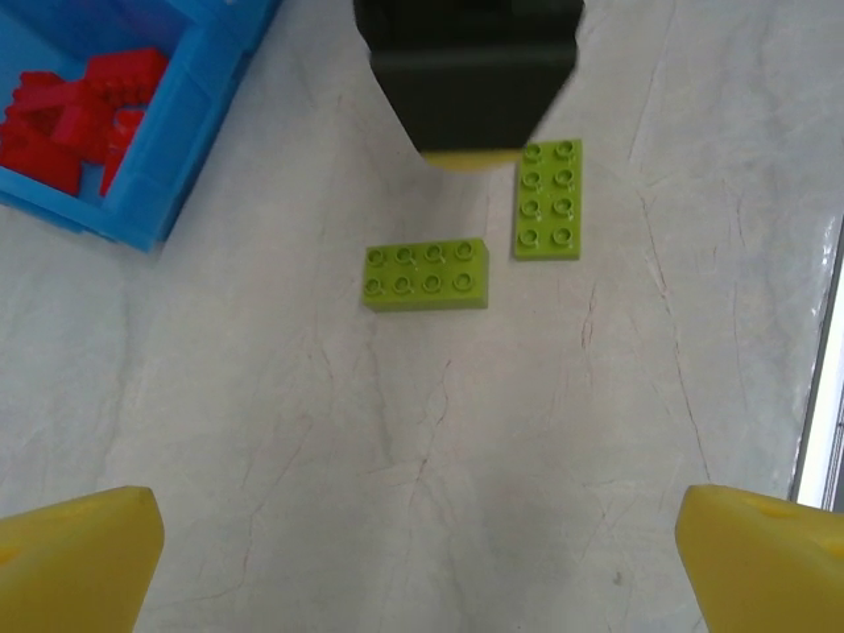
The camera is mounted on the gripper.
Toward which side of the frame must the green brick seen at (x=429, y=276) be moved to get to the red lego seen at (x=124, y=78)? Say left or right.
Left
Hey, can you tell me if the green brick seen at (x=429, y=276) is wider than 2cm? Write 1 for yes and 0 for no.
1
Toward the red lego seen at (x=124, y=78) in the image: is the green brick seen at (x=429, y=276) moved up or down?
Up
